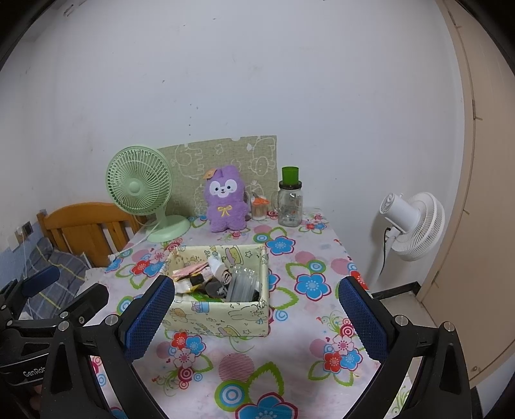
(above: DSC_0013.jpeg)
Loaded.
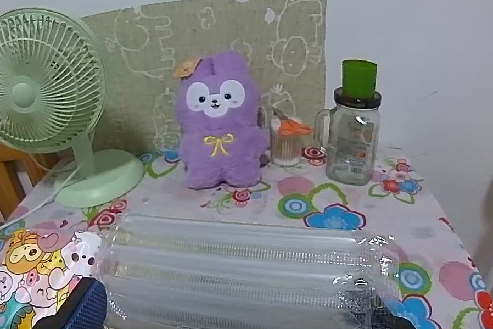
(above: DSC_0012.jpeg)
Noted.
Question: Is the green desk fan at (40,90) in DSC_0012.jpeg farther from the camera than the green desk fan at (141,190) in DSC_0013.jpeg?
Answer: no

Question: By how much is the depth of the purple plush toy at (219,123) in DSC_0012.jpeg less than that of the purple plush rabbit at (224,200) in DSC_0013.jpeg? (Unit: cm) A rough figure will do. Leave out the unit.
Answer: 12

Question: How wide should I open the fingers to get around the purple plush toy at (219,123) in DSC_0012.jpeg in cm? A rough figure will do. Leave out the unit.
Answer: 13

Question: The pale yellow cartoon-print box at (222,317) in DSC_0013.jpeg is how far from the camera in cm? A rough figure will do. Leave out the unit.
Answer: 27

